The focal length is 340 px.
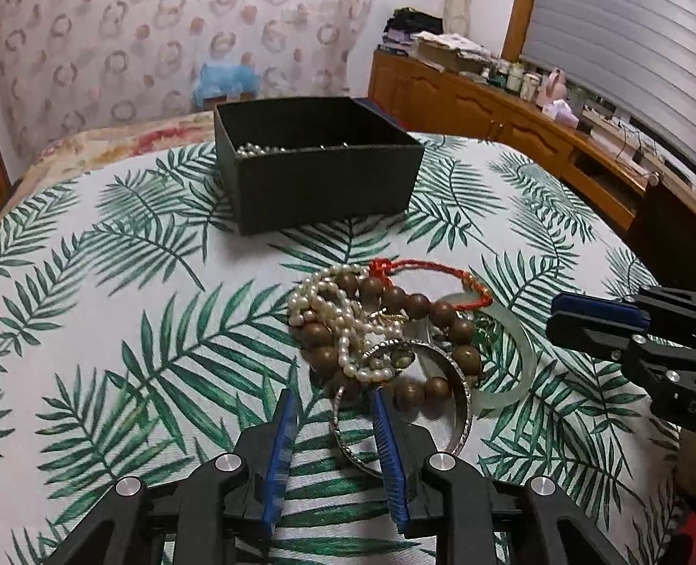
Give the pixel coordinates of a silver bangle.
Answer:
(457, 380)

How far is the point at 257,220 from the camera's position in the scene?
0.203 meters

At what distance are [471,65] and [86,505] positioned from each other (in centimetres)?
198.3

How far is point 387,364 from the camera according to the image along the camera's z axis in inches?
5.59

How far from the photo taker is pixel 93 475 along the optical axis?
0.306 ft

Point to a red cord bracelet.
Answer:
(438,274)

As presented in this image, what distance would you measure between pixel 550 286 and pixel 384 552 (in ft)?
0.705

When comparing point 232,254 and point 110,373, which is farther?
point 232,254

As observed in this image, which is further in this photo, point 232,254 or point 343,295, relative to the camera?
point 232,254

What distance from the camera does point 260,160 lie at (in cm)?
17.3

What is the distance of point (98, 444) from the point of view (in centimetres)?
10.3

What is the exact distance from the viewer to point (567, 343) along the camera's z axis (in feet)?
0.451

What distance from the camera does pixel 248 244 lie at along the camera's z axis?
204mm

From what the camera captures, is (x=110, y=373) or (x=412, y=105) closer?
(x=110, y=373)

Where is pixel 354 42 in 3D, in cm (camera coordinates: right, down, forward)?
(6.0, -158.4, 180.6)

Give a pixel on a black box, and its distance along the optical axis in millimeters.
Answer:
(320,184), 203 millimeters

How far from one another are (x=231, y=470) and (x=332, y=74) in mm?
2299

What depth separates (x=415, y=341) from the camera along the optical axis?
145 mm

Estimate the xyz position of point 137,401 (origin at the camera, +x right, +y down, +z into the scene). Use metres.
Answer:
(-0.095, 0.051, 0.123)

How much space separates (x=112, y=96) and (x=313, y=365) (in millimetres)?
2104

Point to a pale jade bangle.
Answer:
(528, 364)
